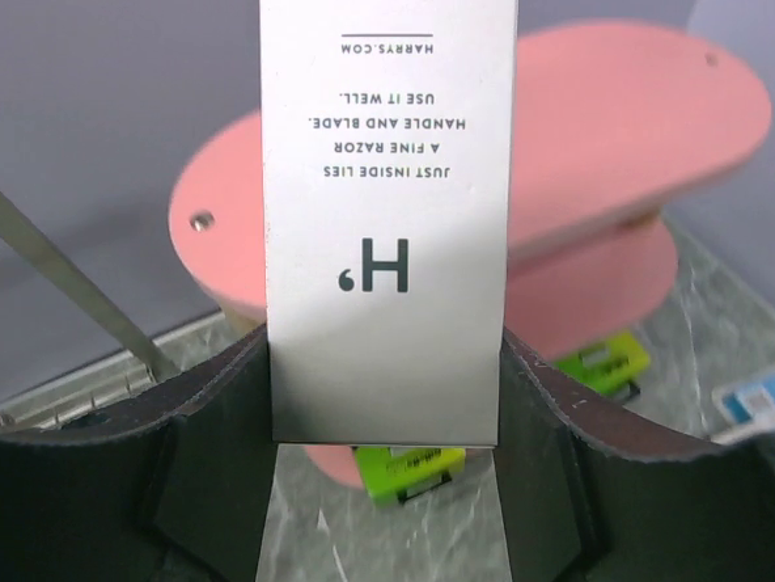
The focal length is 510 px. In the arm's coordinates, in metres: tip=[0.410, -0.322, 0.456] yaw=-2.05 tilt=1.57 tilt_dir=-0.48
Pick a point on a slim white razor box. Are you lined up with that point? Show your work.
Slim white razor box: at (388, 47)
Spot straight below the gripper: (390, 331)
Error right in the image: about 0.003 m
Error up in the image: about 0.027 m
Image right, in the arm's axes = (cos(yaw), sin(yaw)) = (cos(-2.05), sin(-2.05)) = (-0.461, -0.887)
Image up, in the arm's axes = (-sin(yaw), cos(yaw)) = (0.887, -0.461)
Move = error right * image right + error up * image up = 0.003 * (-0.461, -0.887) + 0.027 * (0.887, -0.461) = (0.023, -0.015) m
Target = tip + move = (0.410, -0.322) + (0.023, -0.015) = (0.433, -0.337) m
Length of the move = sqrt(0.023^2 + (-0.015)^2) = 0.027 m
Lined up (within 0.02 m)? 0.027 >= 0.02, so no
